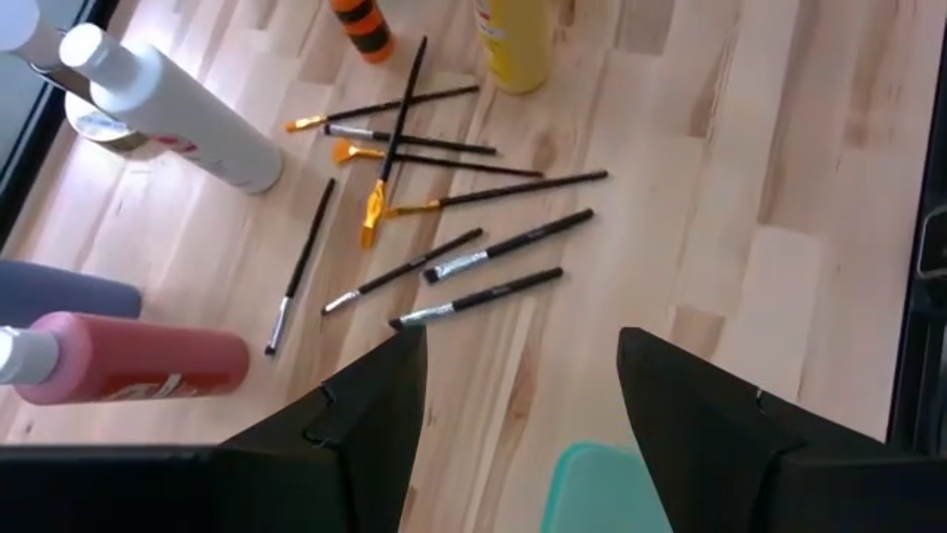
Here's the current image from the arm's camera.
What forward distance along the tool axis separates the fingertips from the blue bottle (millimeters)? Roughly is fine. 210
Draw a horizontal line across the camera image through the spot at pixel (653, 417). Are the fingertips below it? no
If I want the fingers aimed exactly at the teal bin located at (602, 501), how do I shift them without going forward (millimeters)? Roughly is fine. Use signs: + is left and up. [-72, -192]
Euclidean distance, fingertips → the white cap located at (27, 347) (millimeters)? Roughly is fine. 261
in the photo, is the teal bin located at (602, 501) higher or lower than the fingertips lower
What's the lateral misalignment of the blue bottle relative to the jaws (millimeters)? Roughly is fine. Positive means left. 317
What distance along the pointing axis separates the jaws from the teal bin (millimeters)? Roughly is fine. 145
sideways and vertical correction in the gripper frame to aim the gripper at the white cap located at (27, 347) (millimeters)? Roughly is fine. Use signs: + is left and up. [230, -59]
